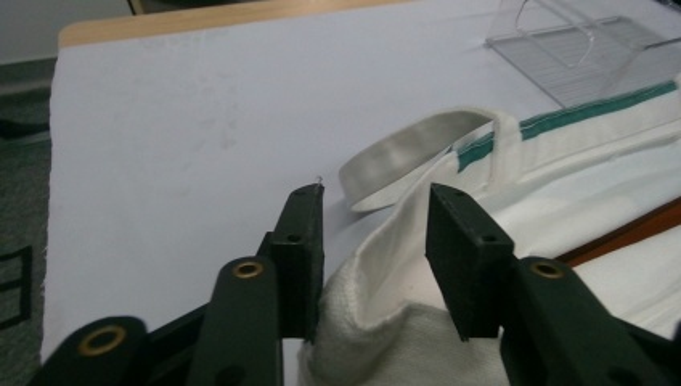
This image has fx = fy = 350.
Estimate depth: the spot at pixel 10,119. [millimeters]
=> Depth: 1068 millimeters.
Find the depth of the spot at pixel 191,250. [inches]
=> Somewhere near 8.4 inches.
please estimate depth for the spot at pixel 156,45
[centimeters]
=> 34.6 centimeters, roughly.
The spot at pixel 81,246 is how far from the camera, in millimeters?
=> 209 millimeters from the camera.
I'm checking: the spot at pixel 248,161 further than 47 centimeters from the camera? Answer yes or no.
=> no
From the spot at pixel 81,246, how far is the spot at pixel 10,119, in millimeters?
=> I'd say 1244 millimeters.
